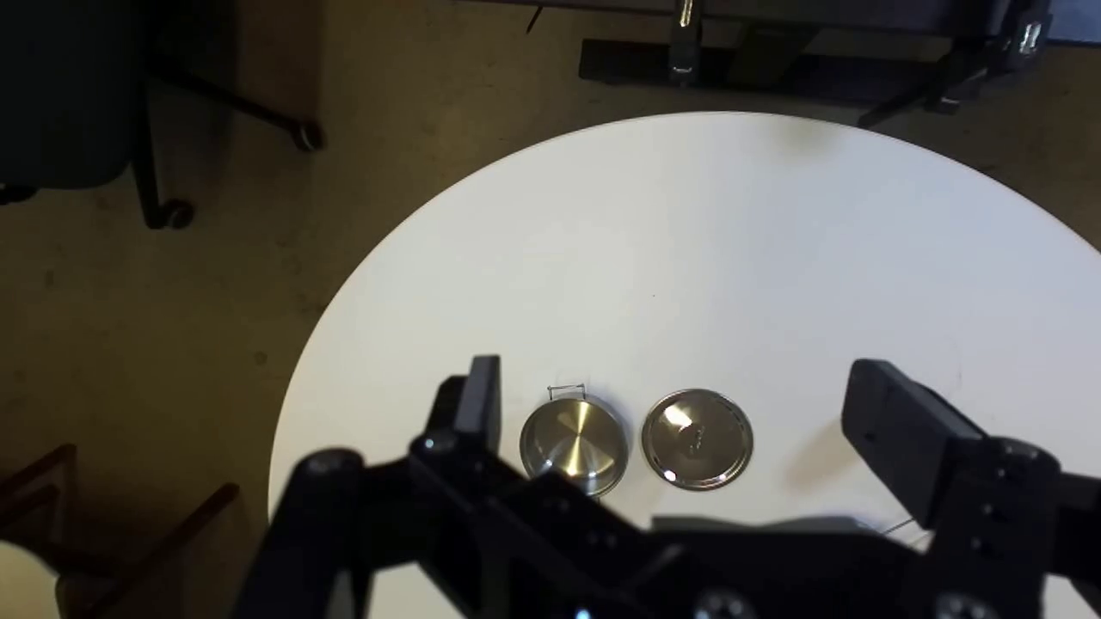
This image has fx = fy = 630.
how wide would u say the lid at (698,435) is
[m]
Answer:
0.100 m
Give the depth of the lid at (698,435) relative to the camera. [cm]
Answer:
58.9 cm
